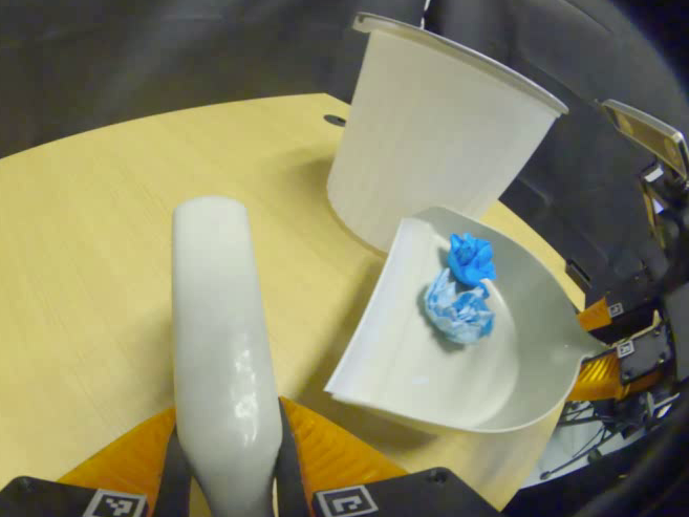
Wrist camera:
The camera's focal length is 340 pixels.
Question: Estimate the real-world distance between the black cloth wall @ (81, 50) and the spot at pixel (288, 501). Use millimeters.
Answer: 497

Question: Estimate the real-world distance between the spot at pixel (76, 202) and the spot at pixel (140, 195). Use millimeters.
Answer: 60

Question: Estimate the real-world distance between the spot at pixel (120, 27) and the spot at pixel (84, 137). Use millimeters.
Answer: 183

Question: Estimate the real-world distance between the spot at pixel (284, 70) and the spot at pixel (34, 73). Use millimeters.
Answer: 427

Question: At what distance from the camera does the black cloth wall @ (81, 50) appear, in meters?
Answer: 0.232

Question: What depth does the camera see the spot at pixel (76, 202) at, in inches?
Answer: 8.2

